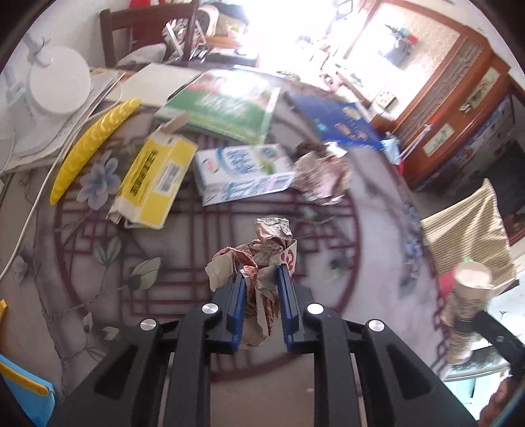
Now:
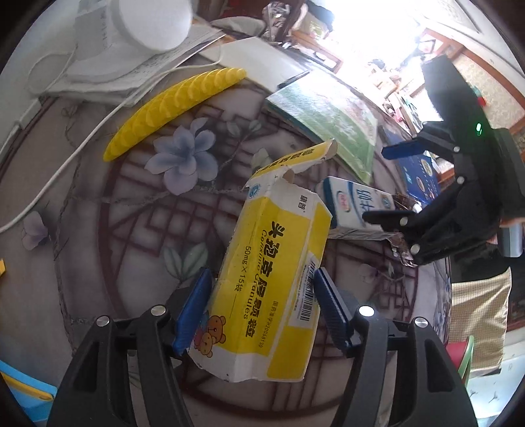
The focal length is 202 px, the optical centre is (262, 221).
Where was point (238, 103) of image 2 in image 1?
[135, 128]
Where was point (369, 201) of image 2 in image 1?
[245, 156]
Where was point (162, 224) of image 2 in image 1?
[91, 232]
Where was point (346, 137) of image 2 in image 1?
[234, 115]
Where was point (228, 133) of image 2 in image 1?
[128, 154]
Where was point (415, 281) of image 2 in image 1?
[355, 218]
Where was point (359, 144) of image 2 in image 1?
[251, 116]
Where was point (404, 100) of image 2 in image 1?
[338, 65]
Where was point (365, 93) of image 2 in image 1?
[299, 70]
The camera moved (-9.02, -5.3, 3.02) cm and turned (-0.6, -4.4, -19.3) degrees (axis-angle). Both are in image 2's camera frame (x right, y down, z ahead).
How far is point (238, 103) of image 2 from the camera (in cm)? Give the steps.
Match in image 1: (135, 128)
Lens distortion: too large to triangulate
Depth by eye ≈ 22.4 cm
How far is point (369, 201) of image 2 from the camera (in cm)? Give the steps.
Match in image 1: (245, 156)
Lens distortion: too large to triangulate
Depth by eye ≈ 19.2 cm
